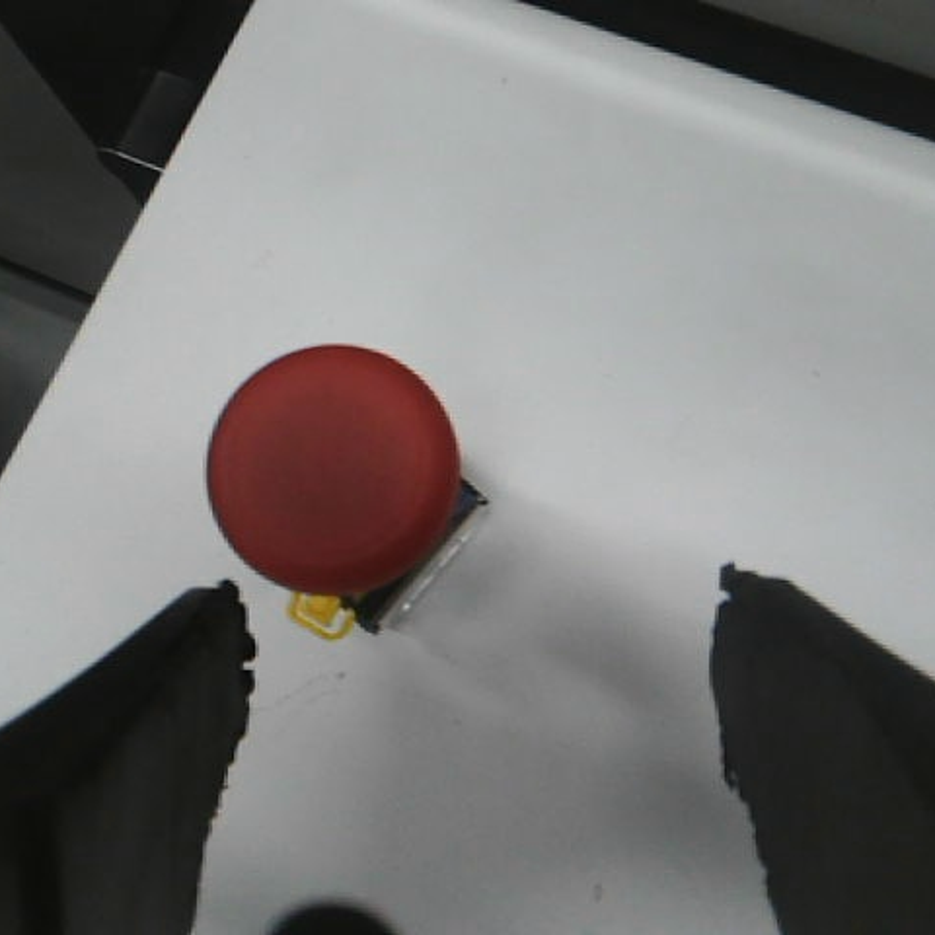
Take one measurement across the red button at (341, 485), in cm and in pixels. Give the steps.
True size ≈ 3.7 cm
Edges: (249, 565), (439, 400)
Size in the image = √((439 − 249)² + (565 − 400)²) = 252 px
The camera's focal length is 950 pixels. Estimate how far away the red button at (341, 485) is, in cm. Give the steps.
Distance from the camera = focal length × true size / size in the image = 950 × 3.7 / 252 = 13.9 cm
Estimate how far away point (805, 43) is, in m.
0.239
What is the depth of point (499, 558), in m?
0.213
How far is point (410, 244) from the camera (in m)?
0.232
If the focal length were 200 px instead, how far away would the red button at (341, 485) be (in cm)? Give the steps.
Distance from the camera = focal length × true size / size in the image = 200 × 3.7 / 252 = 2.9 cm
